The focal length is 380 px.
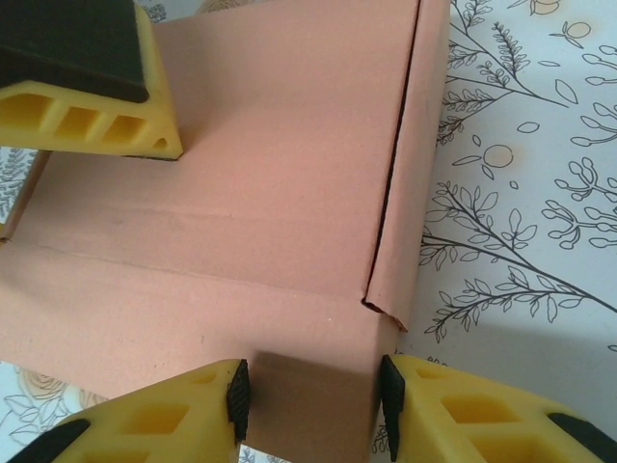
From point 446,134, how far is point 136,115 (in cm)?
10.2

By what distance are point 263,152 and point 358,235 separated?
0.040 meters

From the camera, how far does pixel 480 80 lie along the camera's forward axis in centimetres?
13.8

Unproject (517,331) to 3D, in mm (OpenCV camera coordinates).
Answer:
(59, 28, 106)

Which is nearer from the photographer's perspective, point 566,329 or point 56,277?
point 566,329

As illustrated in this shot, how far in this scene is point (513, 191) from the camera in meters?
0.120

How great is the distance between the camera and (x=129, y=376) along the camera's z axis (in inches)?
4.30

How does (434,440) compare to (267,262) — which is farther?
(267,262)

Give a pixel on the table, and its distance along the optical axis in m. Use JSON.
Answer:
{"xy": [522, 241], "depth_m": 0.114}

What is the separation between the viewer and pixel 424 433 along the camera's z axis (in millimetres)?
63

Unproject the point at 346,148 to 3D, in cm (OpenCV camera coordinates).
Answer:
(1.0, -2.3, 10.2)

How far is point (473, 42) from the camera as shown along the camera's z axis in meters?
0.144

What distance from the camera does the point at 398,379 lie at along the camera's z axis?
0.078m

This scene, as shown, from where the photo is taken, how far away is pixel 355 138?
0.102 meters

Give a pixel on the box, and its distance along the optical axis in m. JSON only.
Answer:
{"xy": [261, 193], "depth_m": 0.108}

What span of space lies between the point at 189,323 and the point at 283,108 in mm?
69

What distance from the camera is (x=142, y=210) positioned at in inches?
4.88

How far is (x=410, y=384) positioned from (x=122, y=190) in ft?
0.366

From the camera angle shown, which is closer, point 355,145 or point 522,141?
point 355,145
